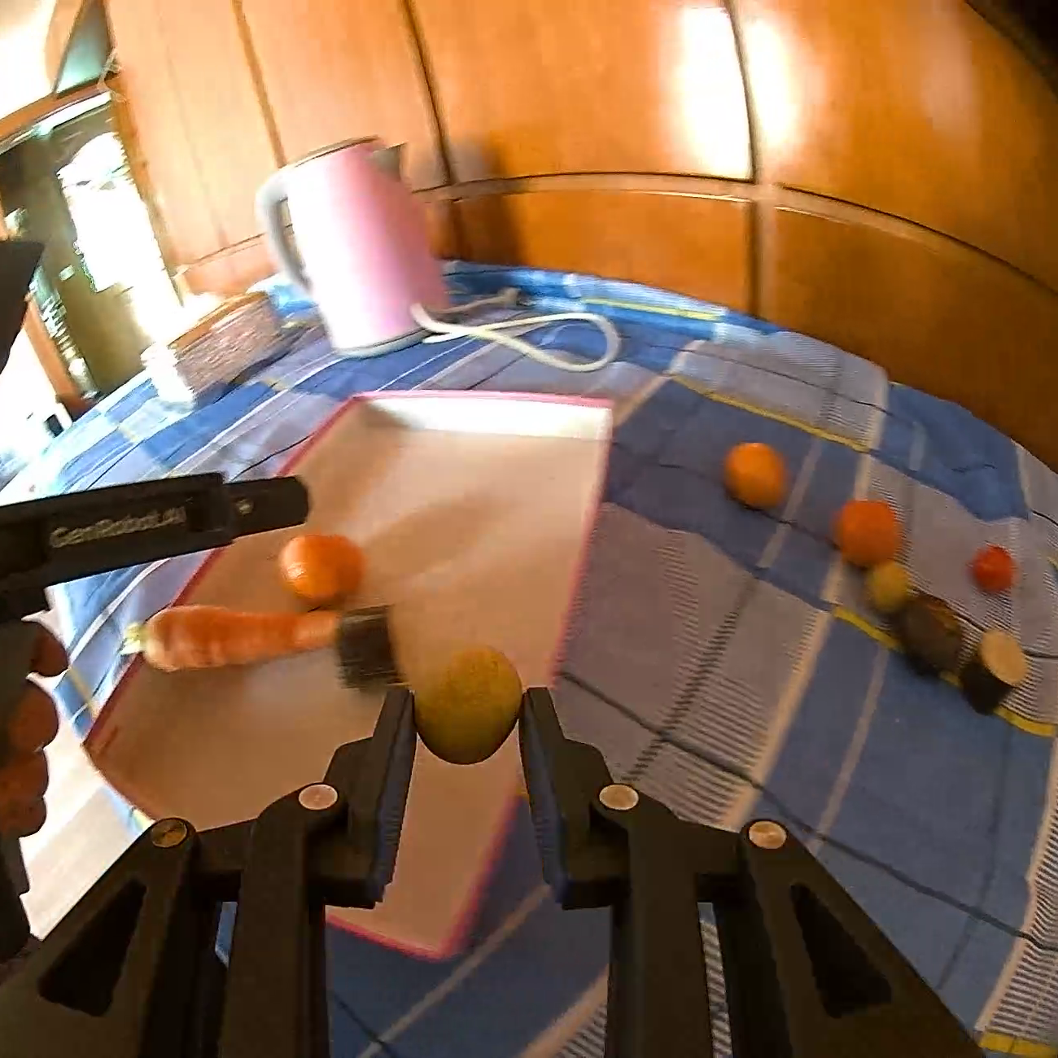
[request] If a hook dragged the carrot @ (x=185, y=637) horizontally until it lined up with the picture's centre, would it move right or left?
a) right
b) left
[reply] a
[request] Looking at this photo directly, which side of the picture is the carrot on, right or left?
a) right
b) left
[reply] b
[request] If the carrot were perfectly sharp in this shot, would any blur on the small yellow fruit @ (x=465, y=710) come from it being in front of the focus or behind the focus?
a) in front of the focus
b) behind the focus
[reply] a
